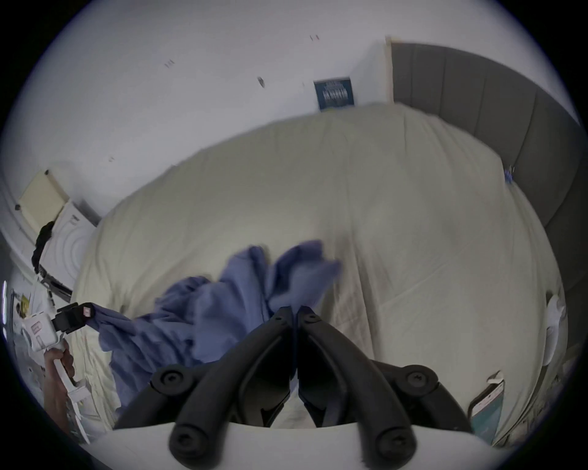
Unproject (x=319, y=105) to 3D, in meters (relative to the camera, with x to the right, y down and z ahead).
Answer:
(0.120, -0.608, 0.659)

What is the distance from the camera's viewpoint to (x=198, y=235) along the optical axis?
31.8cm

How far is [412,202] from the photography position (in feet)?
0.782

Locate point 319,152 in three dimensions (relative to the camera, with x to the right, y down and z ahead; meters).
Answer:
(0.060, -0.193, 0.374)

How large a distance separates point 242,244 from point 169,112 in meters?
0.817

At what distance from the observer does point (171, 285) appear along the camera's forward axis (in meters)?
0.243

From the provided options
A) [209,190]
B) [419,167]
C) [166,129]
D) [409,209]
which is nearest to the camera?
[409,209]

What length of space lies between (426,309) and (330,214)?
195mm

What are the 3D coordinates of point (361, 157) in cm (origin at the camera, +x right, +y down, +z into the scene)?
(14.3, -16.4, 32.6)

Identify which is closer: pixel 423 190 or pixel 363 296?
pixel 363 296

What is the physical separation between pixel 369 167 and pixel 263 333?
0.333 m

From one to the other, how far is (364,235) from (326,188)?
0.377ft

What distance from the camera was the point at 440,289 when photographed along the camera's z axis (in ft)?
0.536

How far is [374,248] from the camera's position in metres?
0.219

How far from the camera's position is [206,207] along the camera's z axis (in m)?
0.365

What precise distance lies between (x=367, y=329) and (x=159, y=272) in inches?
15.23

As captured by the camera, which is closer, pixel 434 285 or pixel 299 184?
pixel 434 285

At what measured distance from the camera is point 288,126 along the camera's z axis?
0.556 m

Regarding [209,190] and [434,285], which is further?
[209,190]

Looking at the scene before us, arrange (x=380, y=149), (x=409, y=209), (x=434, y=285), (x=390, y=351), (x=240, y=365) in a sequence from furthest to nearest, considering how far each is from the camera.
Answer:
(x=380, y=149)
(x=409, y=209)
(x=434, y=285)
(x=390, y=351)
(x=240, y=365)

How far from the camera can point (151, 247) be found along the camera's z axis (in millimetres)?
345

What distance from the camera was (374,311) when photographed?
178 mm

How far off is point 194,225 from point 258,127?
612 millimetres
